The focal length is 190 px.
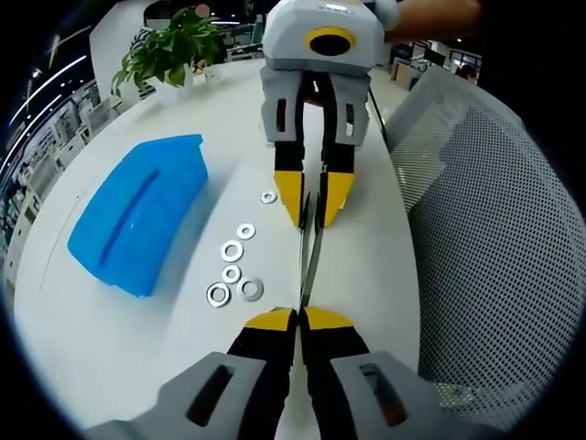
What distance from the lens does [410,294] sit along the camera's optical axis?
0.125m

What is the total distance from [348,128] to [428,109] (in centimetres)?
20.0

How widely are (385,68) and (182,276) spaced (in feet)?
21.297

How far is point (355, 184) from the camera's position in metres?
0.197

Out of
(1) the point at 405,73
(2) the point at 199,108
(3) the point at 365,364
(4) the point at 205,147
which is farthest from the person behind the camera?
(1) the point at 405,73

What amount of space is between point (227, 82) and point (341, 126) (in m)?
0.669

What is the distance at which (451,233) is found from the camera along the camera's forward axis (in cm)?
14.9

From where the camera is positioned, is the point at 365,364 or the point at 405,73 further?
the point at 405,73

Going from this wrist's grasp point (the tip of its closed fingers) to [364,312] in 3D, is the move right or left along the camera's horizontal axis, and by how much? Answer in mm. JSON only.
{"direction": "right", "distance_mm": 45}

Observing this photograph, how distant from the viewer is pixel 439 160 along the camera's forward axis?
18.9 cm

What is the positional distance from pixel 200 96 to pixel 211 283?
592 mm

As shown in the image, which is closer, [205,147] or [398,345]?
[398,345]

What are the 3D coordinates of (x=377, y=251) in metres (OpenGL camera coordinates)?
(0.067, -0.025, -0.149)

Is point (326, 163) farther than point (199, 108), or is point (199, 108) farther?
point (199, 108)

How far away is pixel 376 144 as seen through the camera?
25.2cm

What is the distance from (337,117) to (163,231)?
170mm

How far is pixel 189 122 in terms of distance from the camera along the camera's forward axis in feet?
1.057

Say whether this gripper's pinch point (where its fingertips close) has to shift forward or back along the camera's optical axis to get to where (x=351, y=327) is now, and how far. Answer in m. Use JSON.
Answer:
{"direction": "back", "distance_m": 0.038}

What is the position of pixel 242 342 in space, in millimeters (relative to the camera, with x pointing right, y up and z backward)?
(-23, -50, -66)

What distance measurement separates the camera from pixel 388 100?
8.656 ft

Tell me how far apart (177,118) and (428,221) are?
52.8 centimetres

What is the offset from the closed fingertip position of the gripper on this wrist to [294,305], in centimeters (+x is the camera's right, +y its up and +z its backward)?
(-0.5, 0.0, -0.9)

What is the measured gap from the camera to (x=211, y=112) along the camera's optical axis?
1.133ft

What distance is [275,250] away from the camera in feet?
0.496

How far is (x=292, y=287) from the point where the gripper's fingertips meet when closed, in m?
0.022

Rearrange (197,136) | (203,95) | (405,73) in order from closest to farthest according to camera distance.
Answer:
(197,136) < (203,95) < (405,73)

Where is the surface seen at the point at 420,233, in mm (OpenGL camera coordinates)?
(148, -15, -198)
